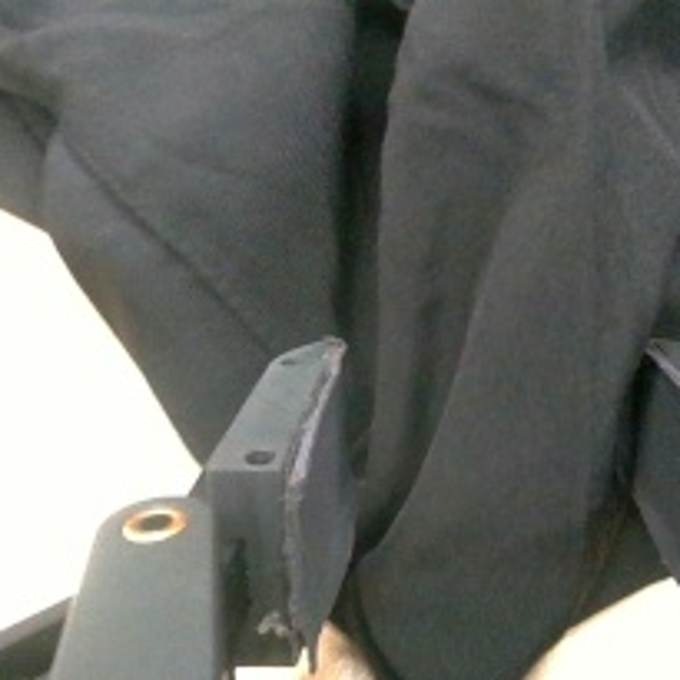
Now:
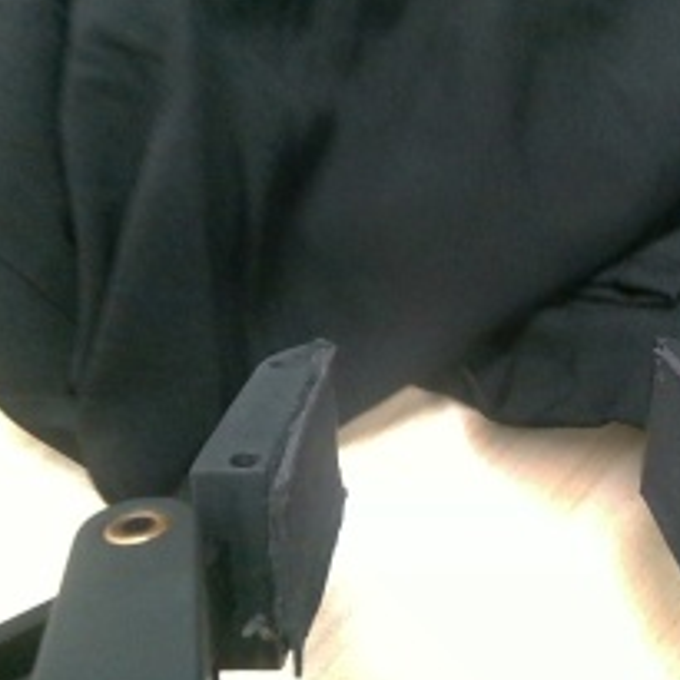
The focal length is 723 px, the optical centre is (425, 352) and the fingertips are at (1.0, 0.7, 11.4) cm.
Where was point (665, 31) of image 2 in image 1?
out of view
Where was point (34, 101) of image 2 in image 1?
[320, 137]
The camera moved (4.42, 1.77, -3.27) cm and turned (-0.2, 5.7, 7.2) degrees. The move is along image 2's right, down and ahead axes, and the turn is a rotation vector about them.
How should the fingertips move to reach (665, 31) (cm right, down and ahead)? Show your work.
In image 1: out of view, so can't triangulate
Estimated depth ~ 17.0 cm
Right of the camera = (x - centre x) * depth / focal length = (665 - 425) * 17.0 / 723 = 5.6 cm
Down from the camera = (y - centre y) * depth / focal length = (31 - 352) * 17.0 / 723 = -7.5 cm
From the fingertips = (right, down, depth) - fingertips = (5.6, -7.5, 17.0) - (1.0, 0.7, 11.4) = (4.6, -8.2, 5.6) cm
Between the fingers? no
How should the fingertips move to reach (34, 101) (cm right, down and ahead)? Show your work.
In image 1: (320, 137)
Lens distortion: small
With the camera's turn undone = (320, 137) rotated by (0.2, -5.7, -7.2) degrees = (218, 149)
Parallax in x = 218 - 34 = 184 px
Pixels from centre = 218 - 425 = -207 px
Depth = (focal length * move right - pixels from centre * move ahead) / parallax = (723 * 4.42 - (-207) * (-3.27)) / 184 = (3195.66 - 676.89) / 184 = 2518.77 / 184 = 13.7 cm
Right of the camera = (x - centre x) * depth / focal length = (34 - 425) * 13.7 / 723 = -7.4 cm
Down from the camera = (y - centre y) * depth / focal length = (101 - 352) * 13.7 / 723 = -4.8 cm
From the fingertips = (right, down, depth) - fingertips = (-7.4, -4.8, 13.7) - (1.0, 0.7, 11.4) = (-8.4, -5.5, 2.3) cm
Between the fingers? no
